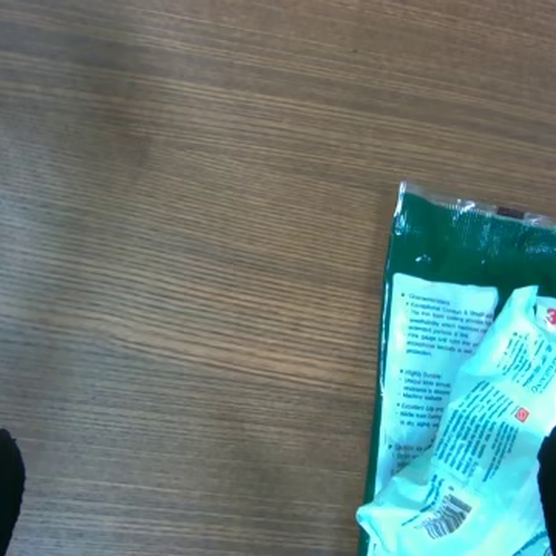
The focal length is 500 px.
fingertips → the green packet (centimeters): 18.4
